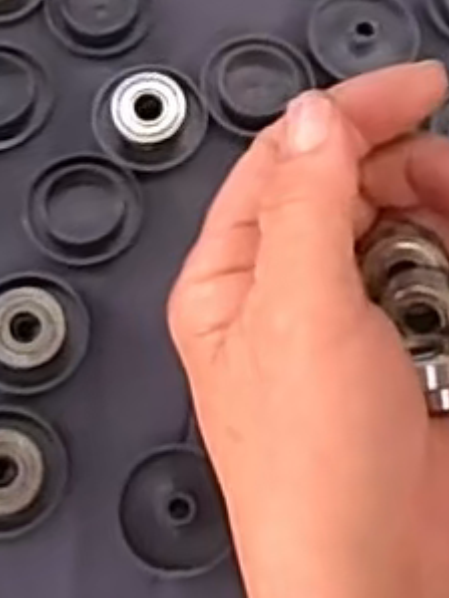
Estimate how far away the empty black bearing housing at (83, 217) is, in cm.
36.2
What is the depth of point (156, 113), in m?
0.366
